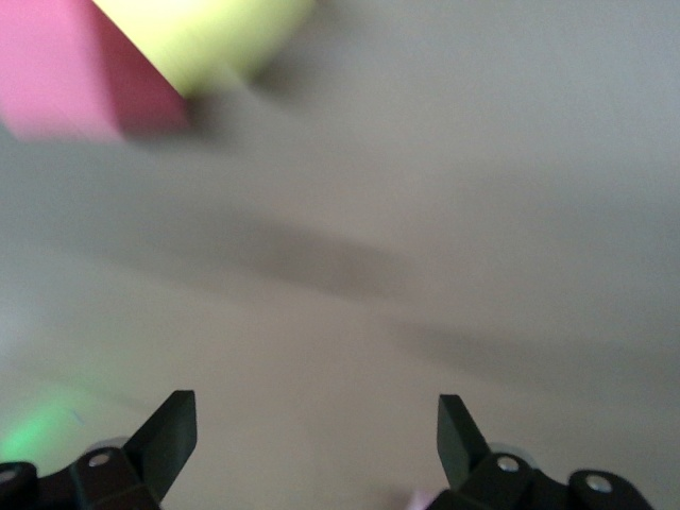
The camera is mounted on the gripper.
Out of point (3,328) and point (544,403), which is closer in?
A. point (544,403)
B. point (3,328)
A
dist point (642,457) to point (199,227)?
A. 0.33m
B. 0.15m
A
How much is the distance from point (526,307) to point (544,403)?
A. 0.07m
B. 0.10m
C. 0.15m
A
